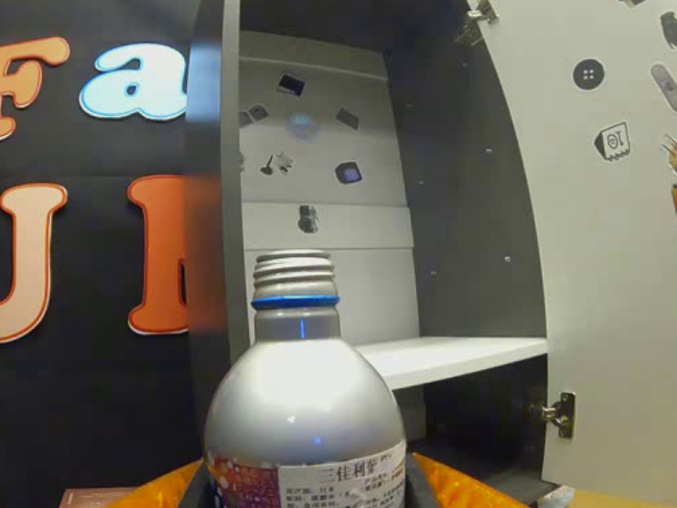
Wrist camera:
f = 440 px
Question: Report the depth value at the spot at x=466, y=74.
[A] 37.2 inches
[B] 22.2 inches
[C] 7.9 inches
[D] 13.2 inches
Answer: B

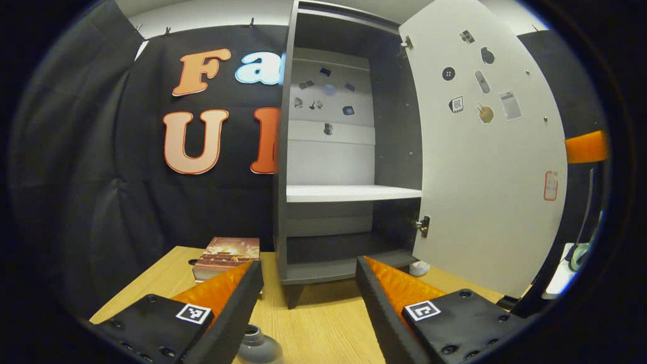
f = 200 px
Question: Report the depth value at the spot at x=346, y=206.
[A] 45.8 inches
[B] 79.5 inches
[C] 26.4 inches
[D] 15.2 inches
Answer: C

